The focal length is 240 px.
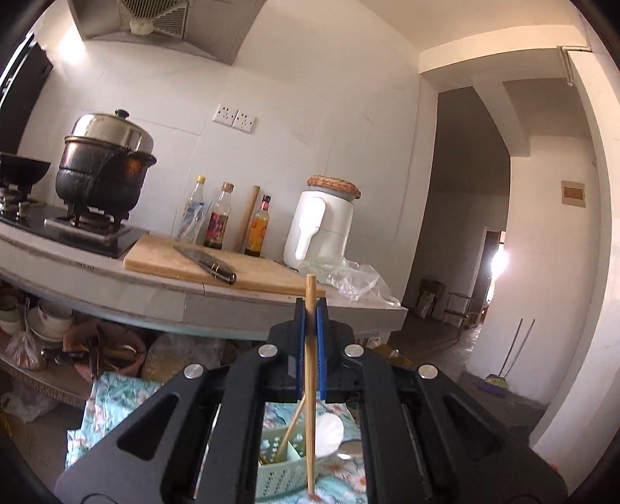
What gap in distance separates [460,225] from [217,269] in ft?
16.47

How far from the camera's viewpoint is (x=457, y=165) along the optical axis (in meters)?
3.67

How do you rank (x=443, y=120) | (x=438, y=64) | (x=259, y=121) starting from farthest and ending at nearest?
(x=443, y=120) → (x=438, y=64) → (x=259, y=121)

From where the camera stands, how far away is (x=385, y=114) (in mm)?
1228

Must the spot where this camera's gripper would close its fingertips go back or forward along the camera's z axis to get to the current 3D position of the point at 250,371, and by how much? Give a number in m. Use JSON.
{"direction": "back", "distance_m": 0.060}

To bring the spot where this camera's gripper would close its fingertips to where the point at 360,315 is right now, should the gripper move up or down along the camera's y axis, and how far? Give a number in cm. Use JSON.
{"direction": "down", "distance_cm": 13.3}

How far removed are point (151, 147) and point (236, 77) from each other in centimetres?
58.0

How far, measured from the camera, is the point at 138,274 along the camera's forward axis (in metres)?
0.31

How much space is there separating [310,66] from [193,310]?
3.912 feet

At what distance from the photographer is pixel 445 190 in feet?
15.01

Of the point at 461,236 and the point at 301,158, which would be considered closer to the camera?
the point at 301,158

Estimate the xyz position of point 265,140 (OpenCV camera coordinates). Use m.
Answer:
(-0.195, -0.447, 0.924)

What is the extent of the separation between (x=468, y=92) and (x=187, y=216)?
319.3cm

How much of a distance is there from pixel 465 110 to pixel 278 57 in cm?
282.3

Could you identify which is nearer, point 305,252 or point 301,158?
point 305,252

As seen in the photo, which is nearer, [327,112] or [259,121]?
[259,121]

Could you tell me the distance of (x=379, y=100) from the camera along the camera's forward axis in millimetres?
1196

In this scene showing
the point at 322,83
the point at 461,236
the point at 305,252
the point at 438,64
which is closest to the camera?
the point at 305,252

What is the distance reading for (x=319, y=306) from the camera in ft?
0.38

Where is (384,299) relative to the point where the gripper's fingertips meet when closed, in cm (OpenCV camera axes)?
(22.2, 12.5, 55.8)

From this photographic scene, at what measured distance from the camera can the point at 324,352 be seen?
0.08 meters

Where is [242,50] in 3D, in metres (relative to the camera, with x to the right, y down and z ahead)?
(-0.314, -0.893, 0.775)

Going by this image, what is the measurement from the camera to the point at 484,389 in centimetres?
147.5

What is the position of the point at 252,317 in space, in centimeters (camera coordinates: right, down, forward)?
(-10.9, 13.0, 41.7)

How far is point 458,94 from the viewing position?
2.11 meters

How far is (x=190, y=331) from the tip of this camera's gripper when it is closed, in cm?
37.3

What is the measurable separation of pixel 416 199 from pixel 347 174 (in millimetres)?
608
